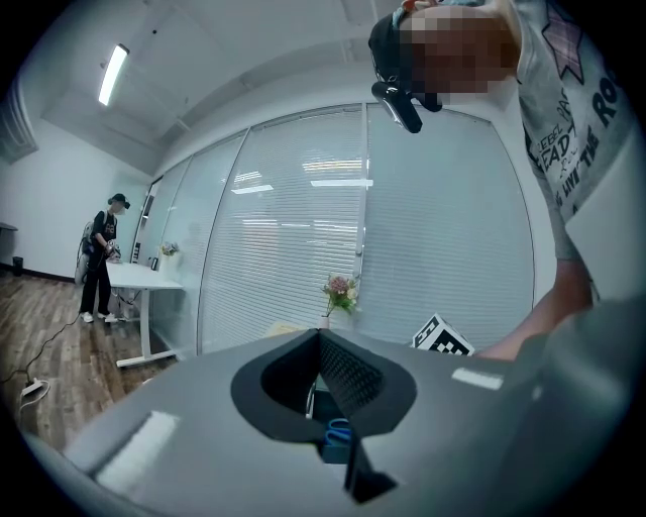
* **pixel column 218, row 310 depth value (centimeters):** 92
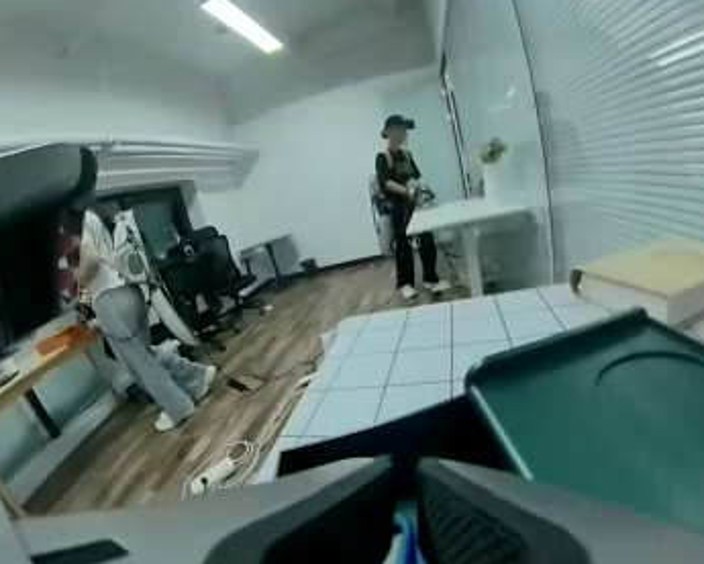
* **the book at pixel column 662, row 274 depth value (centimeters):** 25
